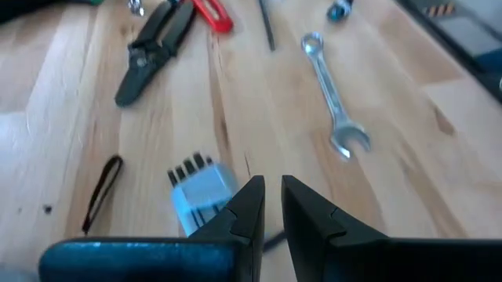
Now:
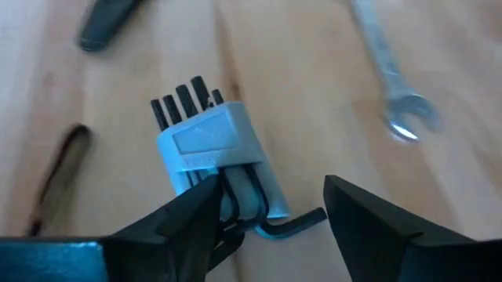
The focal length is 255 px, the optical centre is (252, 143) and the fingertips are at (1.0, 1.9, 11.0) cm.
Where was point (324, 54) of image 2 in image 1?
[289, 97]
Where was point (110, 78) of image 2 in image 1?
[136, 123]
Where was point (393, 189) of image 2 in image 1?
[338, 196]
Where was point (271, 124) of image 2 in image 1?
[248, 150]
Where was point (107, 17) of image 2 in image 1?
[136, 82]
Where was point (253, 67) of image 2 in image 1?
[237, 109]
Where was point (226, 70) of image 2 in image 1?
[217, 111]
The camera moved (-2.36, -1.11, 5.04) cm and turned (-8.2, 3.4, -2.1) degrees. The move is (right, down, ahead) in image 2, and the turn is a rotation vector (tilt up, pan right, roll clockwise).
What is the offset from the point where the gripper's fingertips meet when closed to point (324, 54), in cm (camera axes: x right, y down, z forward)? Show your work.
In image 1: (289, 97)
Lens distortion: small
Corrected for the turn = (289, 97) rotated by (8.2, -3.4, 2.1) degrees = (277, 60)
Parallax in x = 277 − 324 = -47 px
Pixels from centre = 277 − 252 = 25 px
Depth = (focal length × move right − pixels from centre × move ahead) ÷ parallax = (255 × (-2.36) − 25 × 5.04) ÷ (-47) = (-601.8 − 126) ÷ (-47) = -727.8 ÷ (-47) = 15.5 cm
Right of the camera = (x − centre x) × depth ÷ focal length = (324 − 252) × 15.5 ÷ 255 = 4.4 cm
Down from the camera = (y − centre y) × depth ÷ focal length = (54 − 143) × 15.5 ÷ 255 = -5.4 cm
Offset = (right, down, depth) − fingertips = (4.4, -5.4, 15.5) − (1.0, 1.9, 11.0) = (3.4, -7.3, 4.5) cm
Between the fingers? no
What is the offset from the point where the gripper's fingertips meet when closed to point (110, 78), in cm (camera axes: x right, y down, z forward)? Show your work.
In image 1: (136, 123)
Lens distortion: small
Corrected for the turn = (136, 123) rotated by (8.2, -3.4, 2.1) degrees = (116, 80)
Parallax in x = 116 − 110 = 6 px, too small to triangulate
Depth ≈ 13.6 cm
Right of the camera = (x − centre x) × depth ÷ focal length = (110 − 252) × 13.6 ÷ 255 = -7.6 cm
Down from the camera = (y − centre y) × depth ÷ focal length = (78 − 143) × 13.6 ÷ 255 = -3.5 cm
Offset = (right, down, depth) − fingertips = (-7.6, -3.5, 13.6) − (1.0, 1.9, 11.0) = (-8.6, -5.4, 2.6) cm
Between the fingers? no
